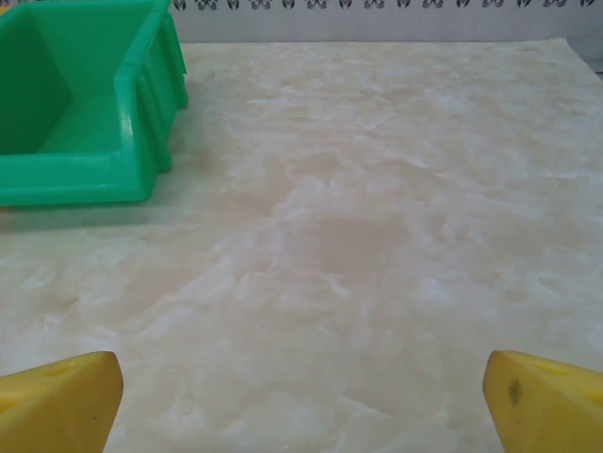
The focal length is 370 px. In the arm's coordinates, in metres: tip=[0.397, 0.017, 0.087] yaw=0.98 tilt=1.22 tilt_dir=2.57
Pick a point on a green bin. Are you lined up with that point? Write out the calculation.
Green bin: pixel (85, 104)
Spot straight below the gripper: (312, 451)
Error right in the image ≈ -0.198 m
Error up in the image ≈ 0.272 m
Image right, in the arm's axes = (cos(yaw), sin(yaw)) = (cos(0.98), sin(0.98)) = (0.557, 0.830)
Image up, in the arm's axes = (-sin(yaw), cos(yaw)) = (-0.830, 0.557)
Move = error right · image right + error up · image up = -0.198 · (0.557, 0.830) + 0.272 · (-0.830, 0.557) = (-0.336, -0.013) m
New position = tip + move = (0.397, 0.017) + (-0.336, -0.013) = (0.061, 0.004) m
Length of the move = √((-0.336)² + (-0.013)²) = 0.336 m
Lined up (within 0.02 m)? 0.336 ≥ 0.02, so no
